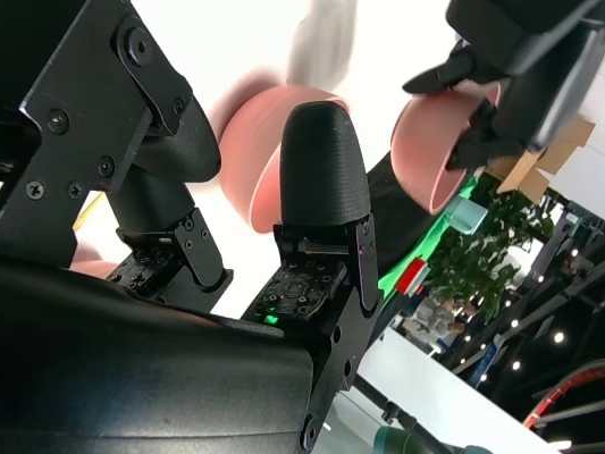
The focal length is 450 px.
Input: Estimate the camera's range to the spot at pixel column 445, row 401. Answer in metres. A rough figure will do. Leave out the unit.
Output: 1.9
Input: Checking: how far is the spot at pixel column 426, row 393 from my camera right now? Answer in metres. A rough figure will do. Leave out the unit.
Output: 1.9
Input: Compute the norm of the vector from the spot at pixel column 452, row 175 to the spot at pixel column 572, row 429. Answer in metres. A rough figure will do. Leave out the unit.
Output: 4.9
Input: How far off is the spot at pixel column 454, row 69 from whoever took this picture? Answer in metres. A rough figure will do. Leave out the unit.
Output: 0.3
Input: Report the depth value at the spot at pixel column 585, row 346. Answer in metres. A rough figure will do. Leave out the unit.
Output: 4.2
